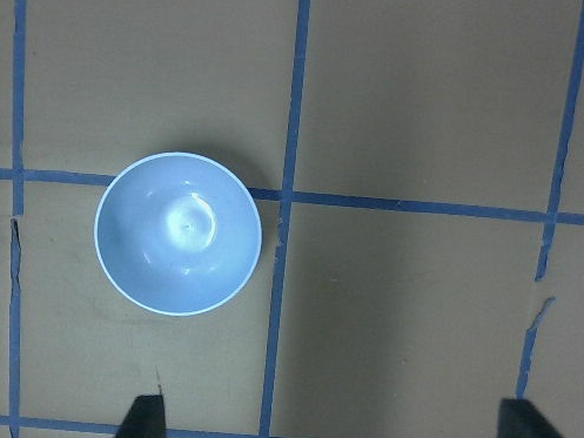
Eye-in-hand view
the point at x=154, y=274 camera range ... 47 cm
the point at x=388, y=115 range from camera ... 48 cm
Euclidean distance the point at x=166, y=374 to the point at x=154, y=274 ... 11 cm
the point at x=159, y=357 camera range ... 51 cm
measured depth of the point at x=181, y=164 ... 44 cm
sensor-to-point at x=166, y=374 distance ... 51 cm
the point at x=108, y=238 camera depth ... 44 cm
